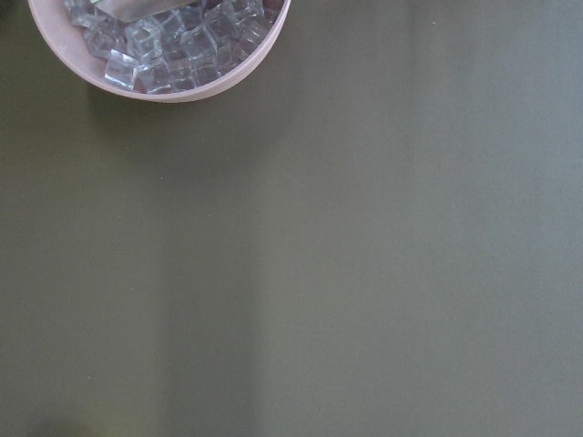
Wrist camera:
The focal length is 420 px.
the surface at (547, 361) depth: 15 in.
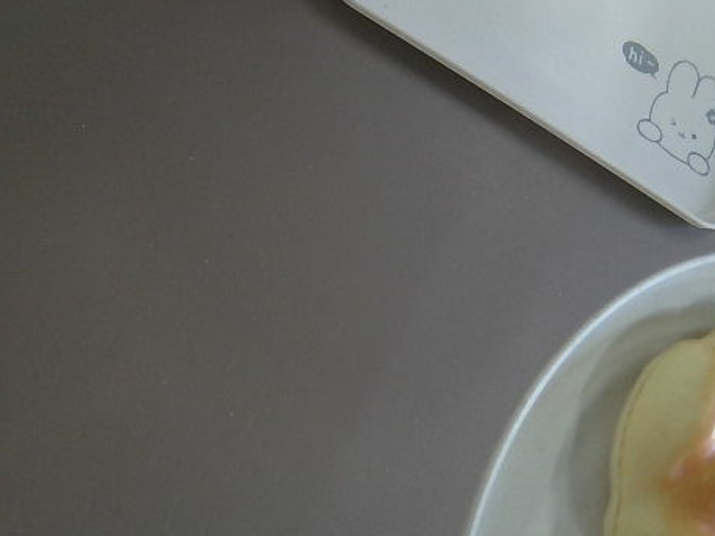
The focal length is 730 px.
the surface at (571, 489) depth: 7 in.
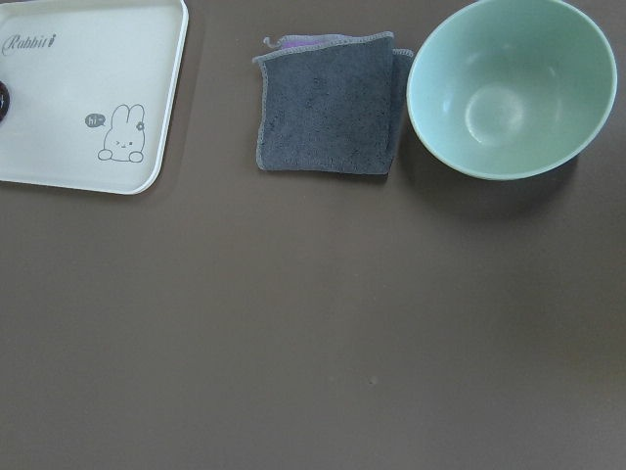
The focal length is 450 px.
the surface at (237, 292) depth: 16 in.
